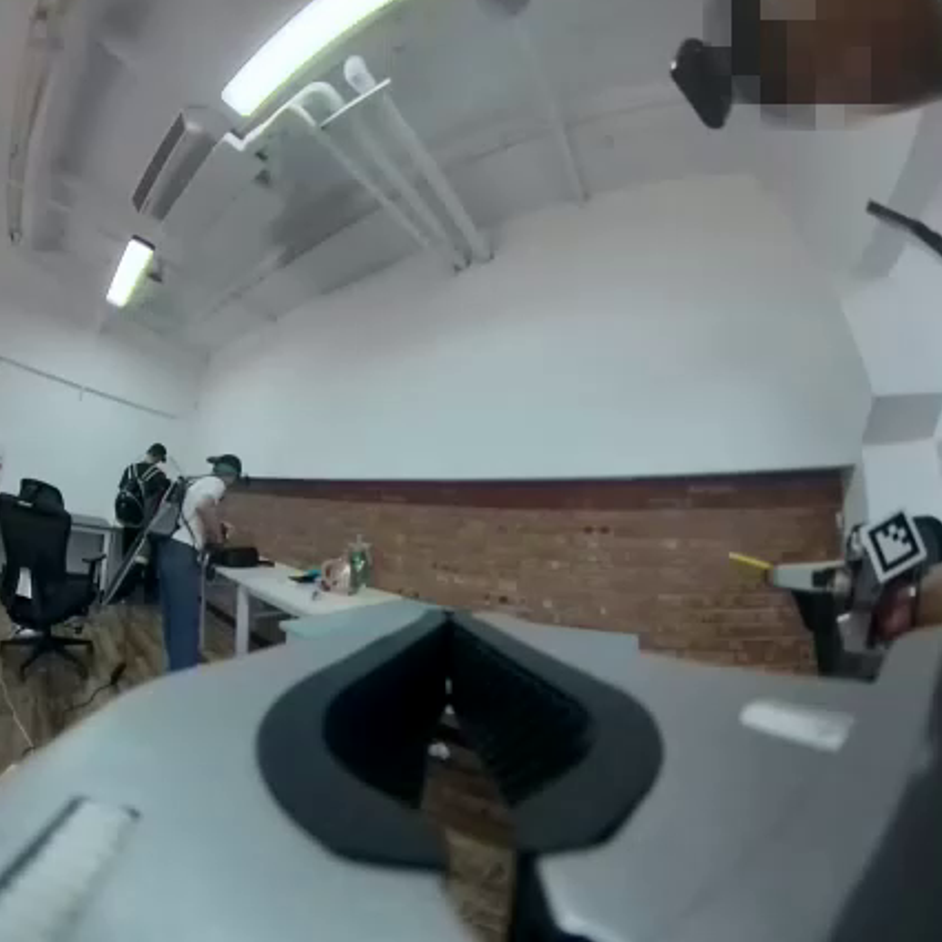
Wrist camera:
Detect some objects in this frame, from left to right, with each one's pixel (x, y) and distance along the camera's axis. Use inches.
- black bag: [240, 555], 78.9 in
- green bottle: [360, 561], 74.2 in

